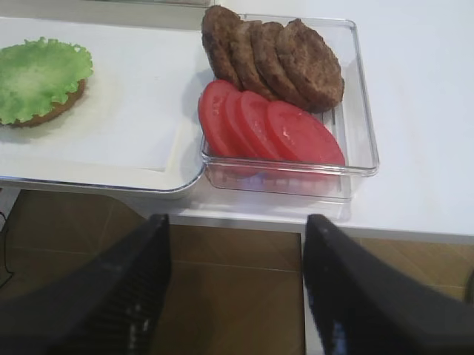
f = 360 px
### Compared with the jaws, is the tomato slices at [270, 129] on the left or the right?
right

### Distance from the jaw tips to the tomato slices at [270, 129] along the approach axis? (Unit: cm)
17

